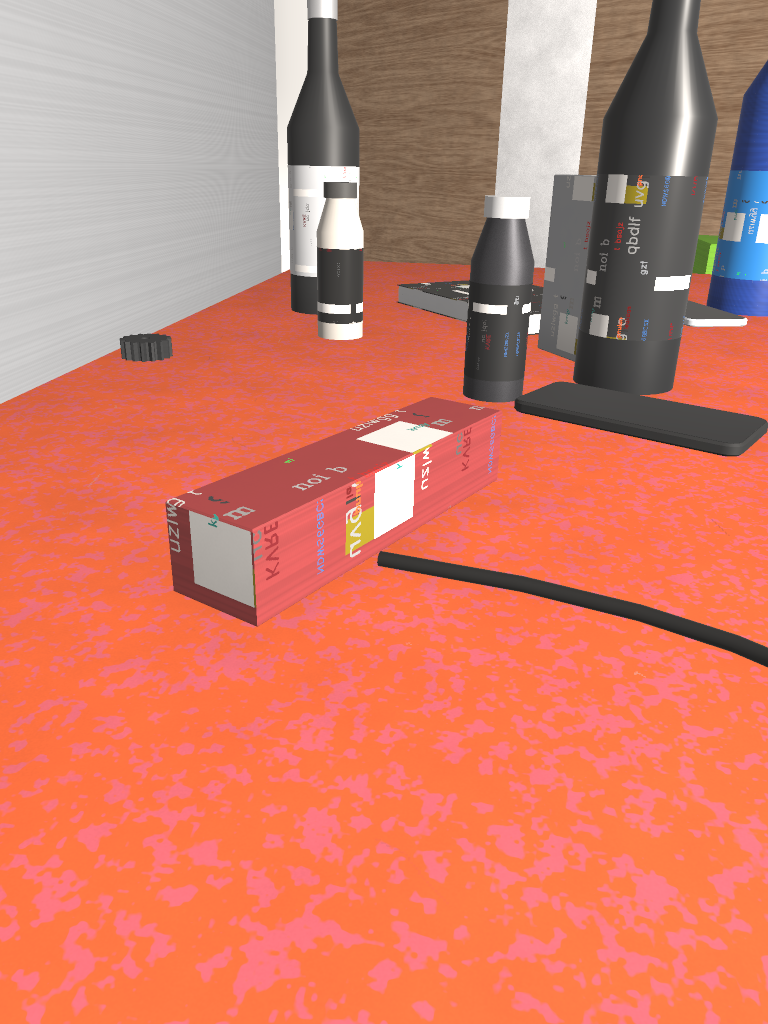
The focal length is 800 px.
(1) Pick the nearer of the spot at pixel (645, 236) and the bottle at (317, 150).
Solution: the spot at pixel (645, 236)
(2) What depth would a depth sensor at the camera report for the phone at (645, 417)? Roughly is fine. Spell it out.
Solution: twenty inches
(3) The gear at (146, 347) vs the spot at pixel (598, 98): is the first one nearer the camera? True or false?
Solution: true
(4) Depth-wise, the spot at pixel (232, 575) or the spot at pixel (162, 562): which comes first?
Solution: the spot at pixel (232, 575)
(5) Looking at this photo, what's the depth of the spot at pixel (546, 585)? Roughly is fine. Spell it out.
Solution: twelve inches
